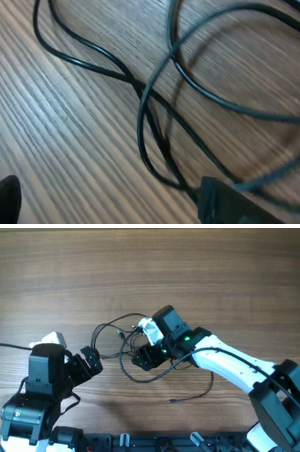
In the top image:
does the tool need to go right to center on the crossing located at (144,96)
[A] No [B] Yes
[B] Yes
How far is the crossing located at (144,96) beyond where the jaws currently end, along the gripper axis?
[A] 6 centimetres [B] 3 centimetres [C] 1 centimetre
[A] 6 centimetres
